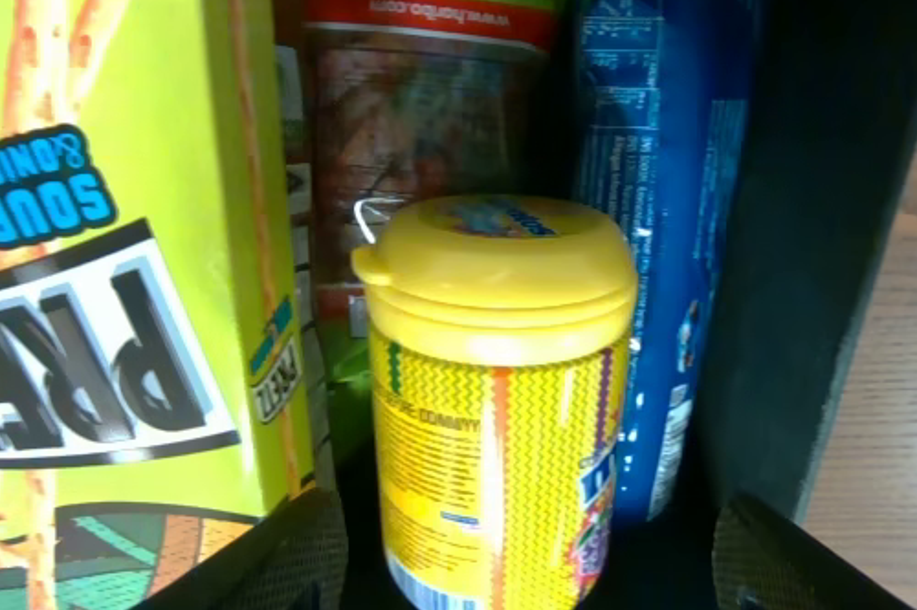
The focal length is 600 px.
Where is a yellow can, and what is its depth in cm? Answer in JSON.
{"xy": [494, 272], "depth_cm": 10.2}
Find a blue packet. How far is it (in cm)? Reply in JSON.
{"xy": [670, 28], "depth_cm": 12.7}
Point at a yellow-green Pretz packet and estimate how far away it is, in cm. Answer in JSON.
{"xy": [123, 427], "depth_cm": 10.1}
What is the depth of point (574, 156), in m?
0.142
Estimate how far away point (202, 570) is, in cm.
6.6
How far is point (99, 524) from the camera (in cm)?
10.8
